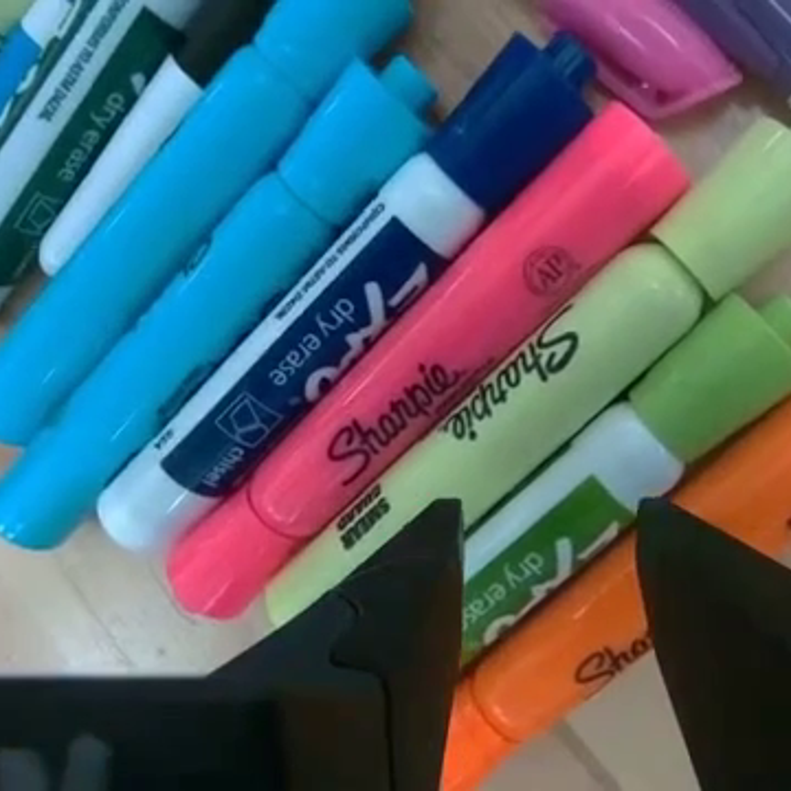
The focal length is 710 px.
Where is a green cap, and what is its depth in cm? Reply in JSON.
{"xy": [730, 372], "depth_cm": 10.8}
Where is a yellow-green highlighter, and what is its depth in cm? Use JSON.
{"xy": [765, 198], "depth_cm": 10.3}
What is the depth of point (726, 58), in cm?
10.9
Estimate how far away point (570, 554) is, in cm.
11.6
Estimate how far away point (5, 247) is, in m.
0.144
